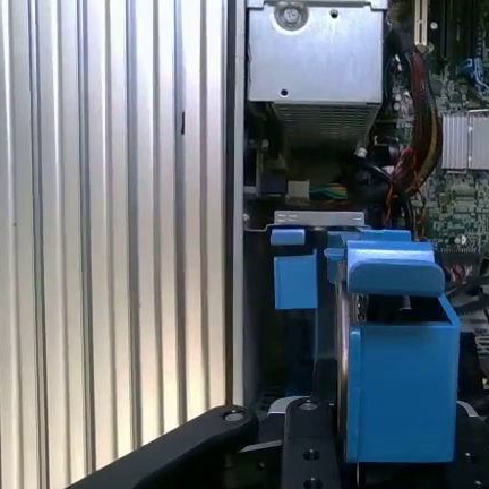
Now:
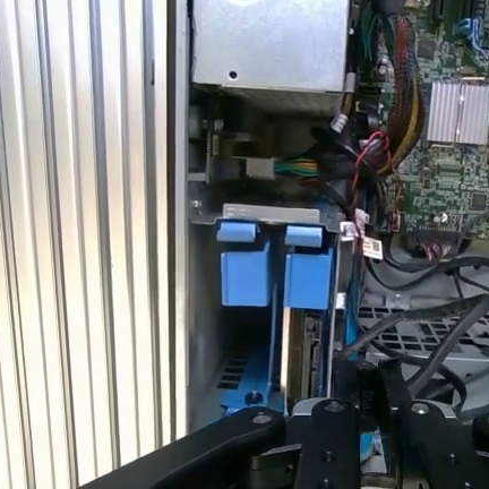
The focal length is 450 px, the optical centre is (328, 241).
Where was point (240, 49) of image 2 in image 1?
[290, 70]
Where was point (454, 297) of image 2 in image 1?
[480, 319]
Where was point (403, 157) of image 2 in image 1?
[425, 178]
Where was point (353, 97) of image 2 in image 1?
[370, 133]
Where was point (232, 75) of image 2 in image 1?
[283, 93]
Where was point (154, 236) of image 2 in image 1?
[185, 273]
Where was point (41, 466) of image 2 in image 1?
out of view
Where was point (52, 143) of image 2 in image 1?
[89, 189]
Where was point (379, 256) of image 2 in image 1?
hidden
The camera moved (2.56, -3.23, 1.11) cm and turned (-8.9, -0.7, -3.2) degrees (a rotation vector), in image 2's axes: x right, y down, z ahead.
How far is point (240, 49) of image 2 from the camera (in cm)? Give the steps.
Same point in image 1: (290, 70)
Lens distortion: small
Corrected for the turn = (290, 70) rotated by (8.9, 0.7, 3.2) degrees = (305, -17)
Parallax in y = -17 - 49 = -66 px
Pixels from centre = -17 - 241 = -258 px
Depth = (focal length * move down - pixels from centre * move ahead) / parallax = (450 * (-3.23) - (-258) * 1.11) / (-66) = (-1453.5 - (-286.38)) / (-66) = -1167.12 / (-66) = 17.7 cm
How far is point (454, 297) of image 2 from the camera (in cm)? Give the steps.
Same point in image 1: (480, 319)
Lens distortion: small
Corrected for the turn = (480, 319) rotated by (8.9, 0.7, 3.2) degrees = (481, 257)
Parallax in y = 257 - 297 = -40 px
Pixels from centre = 257 - 241 = 16 px
Depth = (focal length * move down - pixels from centre * move ahead) / parallax = (450 * (-3.23) - 16 * 1.11) / (-40) = (-1453.5 - 17.76) / (-40) = -1471.26 / (-40) = 36.8 cm
